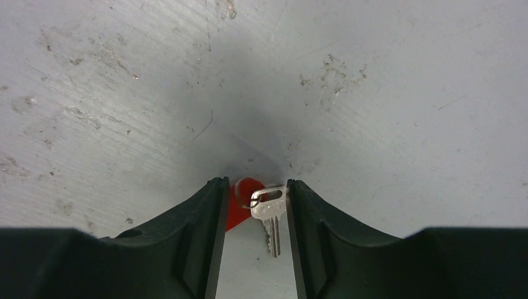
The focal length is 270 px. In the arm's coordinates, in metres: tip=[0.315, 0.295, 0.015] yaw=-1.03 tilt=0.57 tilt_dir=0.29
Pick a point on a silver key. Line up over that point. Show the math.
Silver key: at (266, 212)
Where the gripper would land: (255, 178)
Gap right in the picture ≈ 0.007 m
Gap up in the picture ≈ -0.022 m
Picture right, in the arm's axes = (cos(yaw), sin(yaw)) = (cos(-1.03), sin(-1.03)) = (0.515, -0.857)
Picture up, in the arm's axes = (-sin(yaw), cos(yaw)) = (0.857, 0.515)
Move = gap right × picture right + gap up × picture up = 0.007 × (0.515, -0.857) + (-0.022) × (0.857, 0.515) = (-0.015, -0.017) m
Target = tip + move = (0.315, 0.295) + (-0.015, -0.017) = (0.300, 0.278) m
Length of the move = √((-0.015)² + (-0.017)²) = 0.023 m
Lined up already (within 0.02 m)? 0.023 ≥ 0.02, so no
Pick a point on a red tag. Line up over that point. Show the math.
Red tag: at (239, 214)
Where the gripper would land: (255, 178)
Gap right in the picture ≈ -0.010 m
Gap up in the picture ≈ -0.022 m
Picture right, in the arm's axes = (cos(yaw), sin(yaw)) = (cos(-1.03), sin(-1.03)) = (0.515, -0.857)
Picture up, in the arm's axes = (-sin(yaw), cos(yaw)) = (0.857, 0.515)
Move = gap right × picture right + gap up × picture up = -0.010 × (0.515, -0.857) + (-0.022) × (0.857, 0.515) = (-0.024, -0.003) m
Target = tip + move = (0.315, 0.295) + (-0.024, -0.003) = (0.291, 0.292) m
Length of the move = √((-0.024)² + (-0.003)²) = 0.024 m
Lined up already (within 0.02 m)? 0.024 ≥ 0.02, so no
